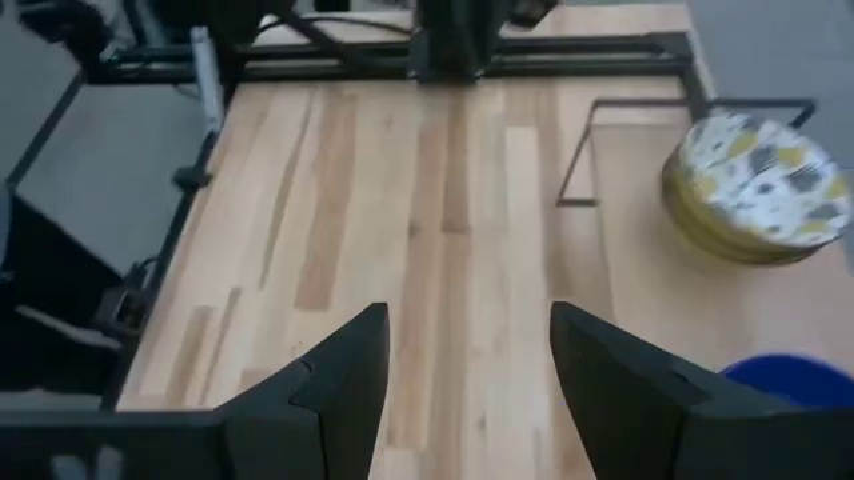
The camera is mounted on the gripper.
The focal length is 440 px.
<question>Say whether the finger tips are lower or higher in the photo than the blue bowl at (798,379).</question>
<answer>Higher.</answer>
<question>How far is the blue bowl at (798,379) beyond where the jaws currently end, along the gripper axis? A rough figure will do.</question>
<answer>13 centimeters.</answer>
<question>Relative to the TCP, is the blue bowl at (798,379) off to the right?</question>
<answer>Yes.</answer>
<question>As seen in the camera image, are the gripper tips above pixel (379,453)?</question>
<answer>Yes.</answer>
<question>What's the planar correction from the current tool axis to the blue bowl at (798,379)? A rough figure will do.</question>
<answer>Right 22 centimeters, down 12 centimeters.</answer>
